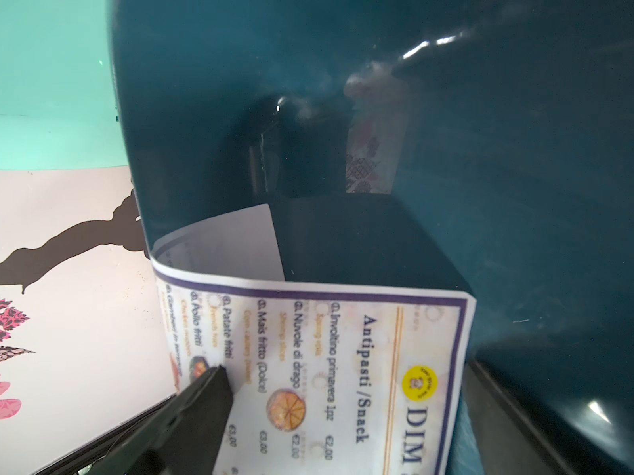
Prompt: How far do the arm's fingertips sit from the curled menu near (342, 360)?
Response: 0.7 centimetres.

